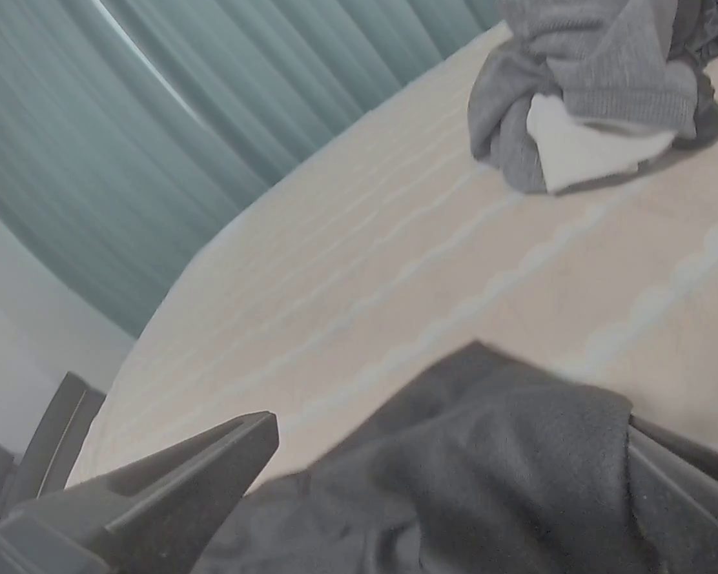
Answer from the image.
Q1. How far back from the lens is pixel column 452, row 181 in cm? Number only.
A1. 33.1

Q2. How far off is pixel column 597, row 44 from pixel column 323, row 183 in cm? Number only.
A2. 61.0

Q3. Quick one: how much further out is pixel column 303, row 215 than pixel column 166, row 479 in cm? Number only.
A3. 56.6

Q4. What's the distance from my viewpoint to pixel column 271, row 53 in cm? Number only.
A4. 117.6

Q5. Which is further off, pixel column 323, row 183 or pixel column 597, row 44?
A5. pixel column 323, row 183

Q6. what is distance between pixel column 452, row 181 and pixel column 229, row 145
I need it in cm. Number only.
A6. 140.6

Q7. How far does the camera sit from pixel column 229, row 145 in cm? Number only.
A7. 143.1

